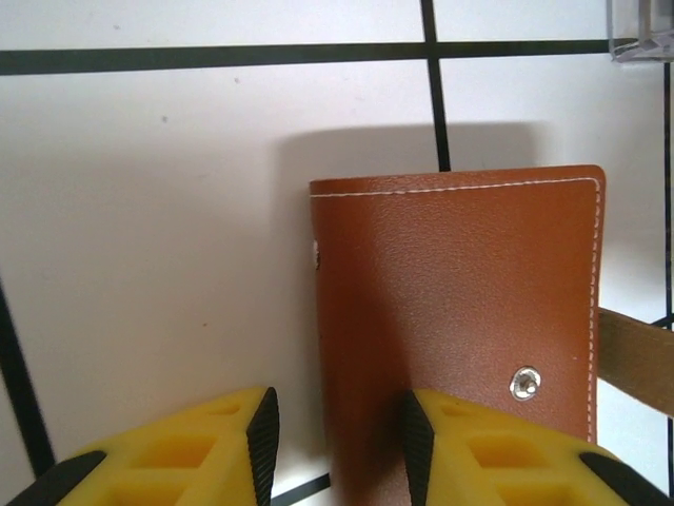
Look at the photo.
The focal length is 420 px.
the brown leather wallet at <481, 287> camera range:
9.3 centimeters
